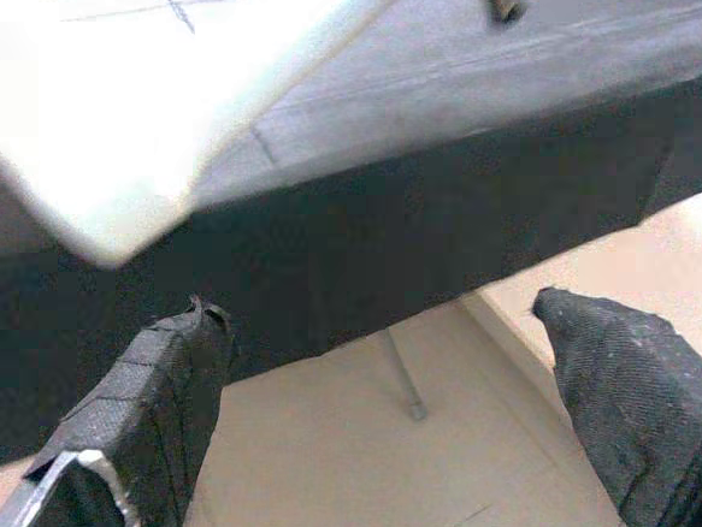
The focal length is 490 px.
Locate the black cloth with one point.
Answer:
[443,213]

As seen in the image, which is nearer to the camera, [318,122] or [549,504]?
[318,122]

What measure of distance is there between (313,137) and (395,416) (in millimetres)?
739

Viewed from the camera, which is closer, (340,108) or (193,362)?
(193,362)

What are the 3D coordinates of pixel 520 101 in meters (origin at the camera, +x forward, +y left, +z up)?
(0.275, -0.096, 0.092)

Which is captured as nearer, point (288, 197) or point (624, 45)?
point (288, 197)

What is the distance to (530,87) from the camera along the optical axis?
28.8 cm

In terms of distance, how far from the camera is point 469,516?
799 mm

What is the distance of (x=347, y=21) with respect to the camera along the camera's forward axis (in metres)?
0.180

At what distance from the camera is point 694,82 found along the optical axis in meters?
0.297

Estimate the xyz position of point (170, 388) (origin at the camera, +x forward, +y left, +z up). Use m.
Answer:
(0.072, 0.027, -0.019)

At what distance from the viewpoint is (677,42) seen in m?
0.337

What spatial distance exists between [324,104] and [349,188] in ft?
0.199

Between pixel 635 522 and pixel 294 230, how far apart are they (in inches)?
7.42

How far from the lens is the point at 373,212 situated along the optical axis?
251 millimetres

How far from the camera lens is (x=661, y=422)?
0.067m

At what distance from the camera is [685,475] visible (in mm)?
62
